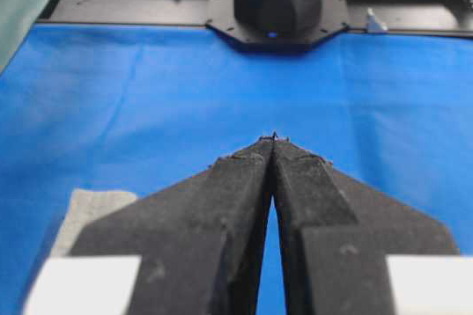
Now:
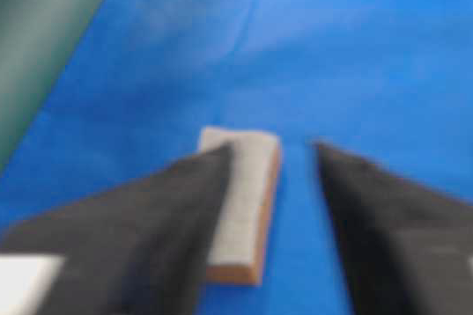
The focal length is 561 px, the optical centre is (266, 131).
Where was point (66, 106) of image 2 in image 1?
out of view
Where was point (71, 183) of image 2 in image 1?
on the gripper
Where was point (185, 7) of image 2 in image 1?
[62, 101]
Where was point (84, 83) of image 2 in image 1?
out of view
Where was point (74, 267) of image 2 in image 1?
on the gripper
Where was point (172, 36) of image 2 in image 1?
[49, 124]
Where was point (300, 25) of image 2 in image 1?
[164, 111]
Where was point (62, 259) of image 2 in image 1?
on the gripper
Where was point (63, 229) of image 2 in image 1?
on the gripper
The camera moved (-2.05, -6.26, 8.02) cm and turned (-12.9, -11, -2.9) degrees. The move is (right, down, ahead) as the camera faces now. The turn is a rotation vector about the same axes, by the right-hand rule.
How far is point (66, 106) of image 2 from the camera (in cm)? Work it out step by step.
Match in image 1: out of view, so can't triangulate
Depth by eye ≈ 47.4 cm
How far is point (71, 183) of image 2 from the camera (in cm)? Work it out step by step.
Match in image 1: it moves with the camera, so can't triangulate
Depth by eye ≈ 12.0 cm
